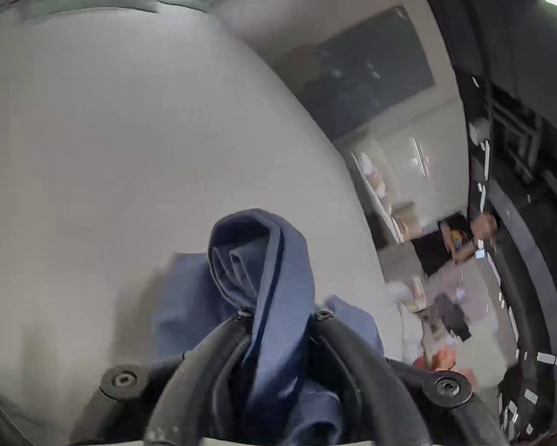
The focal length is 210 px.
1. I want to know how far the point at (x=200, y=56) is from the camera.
That's 0.42 m.
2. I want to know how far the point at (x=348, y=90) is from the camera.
That's 2.42 m.
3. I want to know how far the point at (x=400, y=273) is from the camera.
That's 1.54 m.
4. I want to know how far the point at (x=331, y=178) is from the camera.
That's 0.91 m.
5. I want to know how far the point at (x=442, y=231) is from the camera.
That's 1.37 m.
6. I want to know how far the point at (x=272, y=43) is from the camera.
That's 1.92 m.
